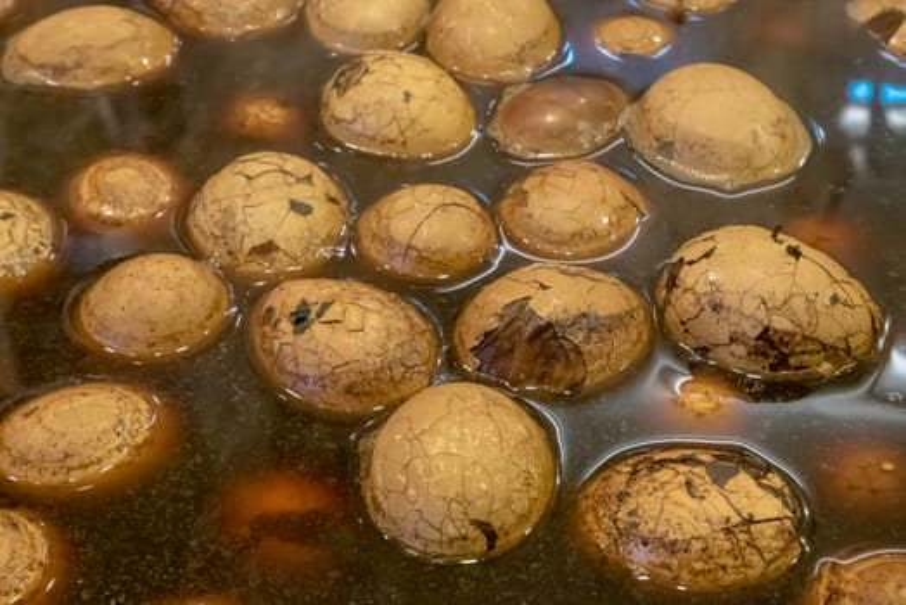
Operator: How big is the cracked eggshell at [766, 306] along its longest side?
Robot: About 2.1in.
